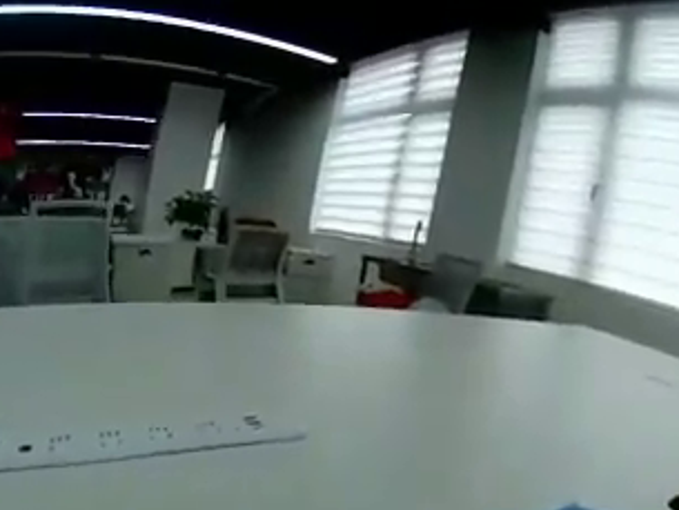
The camera sees point 212,99 at a depth of 5.59 metres.
Looking at point 390,174 and point 459,206, the camera sits closer to point 459,206.
From the lens, point 455,217 is about 3.14 metres away.
The distance from the camera to point 582,197 is 2.41 metres.
In this image, point 651,270 is behind point 179,324 by roughly 1.28 metres.
